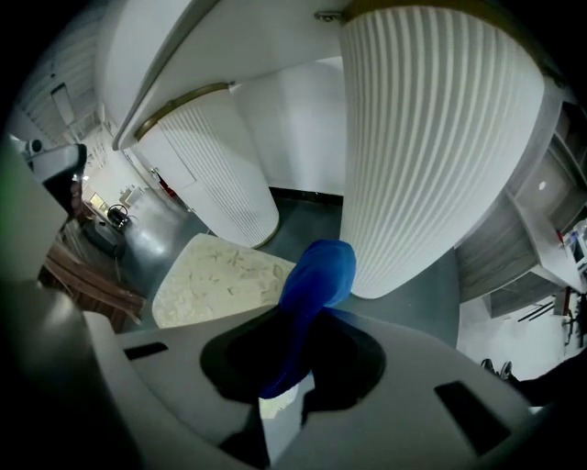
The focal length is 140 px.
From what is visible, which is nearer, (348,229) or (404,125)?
(404,125)

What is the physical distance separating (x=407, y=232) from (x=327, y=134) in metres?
0.570

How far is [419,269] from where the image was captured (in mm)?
243

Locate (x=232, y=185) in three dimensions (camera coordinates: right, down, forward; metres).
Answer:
(-0.239, -0.191, 0.490)

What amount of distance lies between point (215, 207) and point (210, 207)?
23 mm

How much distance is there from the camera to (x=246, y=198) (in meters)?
0.566

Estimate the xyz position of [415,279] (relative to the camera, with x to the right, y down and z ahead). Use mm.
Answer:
(573, 208, 515)

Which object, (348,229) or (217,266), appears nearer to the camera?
(217,266)

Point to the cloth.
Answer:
[314, 290]

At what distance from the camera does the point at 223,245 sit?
0.913 feet

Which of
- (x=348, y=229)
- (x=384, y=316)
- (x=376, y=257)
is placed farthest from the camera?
(x=384, y=316)

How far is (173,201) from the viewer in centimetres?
147.7

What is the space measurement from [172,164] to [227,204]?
24.6 cm

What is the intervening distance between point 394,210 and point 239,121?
590mm

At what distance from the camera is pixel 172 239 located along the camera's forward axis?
1.036 m

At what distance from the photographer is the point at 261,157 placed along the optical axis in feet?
2.552

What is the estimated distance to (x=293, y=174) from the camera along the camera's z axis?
80.3 centimetres

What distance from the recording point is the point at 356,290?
19.81 inches

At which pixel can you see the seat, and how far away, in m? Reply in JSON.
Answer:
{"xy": [215, 274], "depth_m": 0.235}
